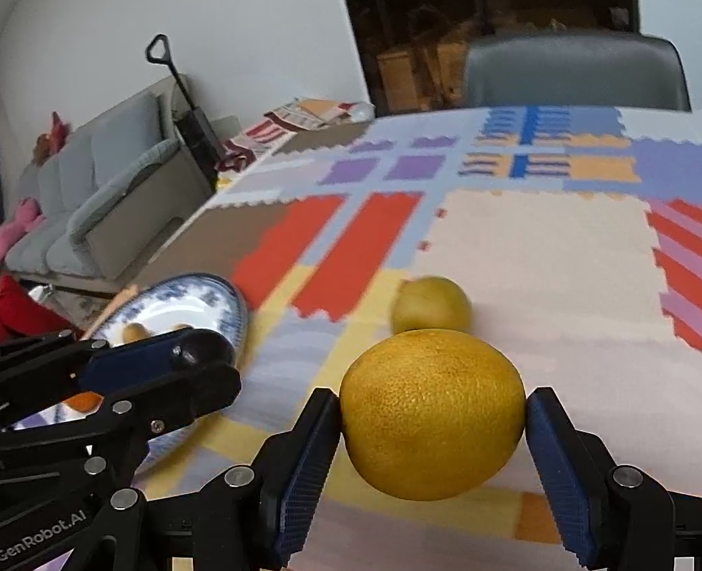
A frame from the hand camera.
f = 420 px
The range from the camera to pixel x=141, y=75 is 1.943 m.
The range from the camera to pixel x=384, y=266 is 0.327 m.
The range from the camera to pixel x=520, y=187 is 0.358 m.
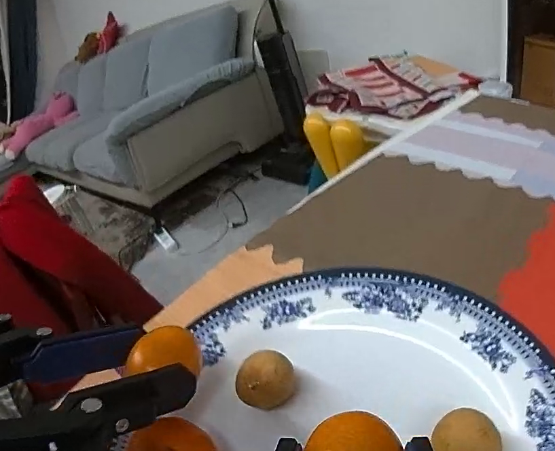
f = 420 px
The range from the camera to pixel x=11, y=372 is 0.141 m.
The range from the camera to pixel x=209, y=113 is 1.778 m.
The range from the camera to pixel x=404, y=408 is 0.160 m.
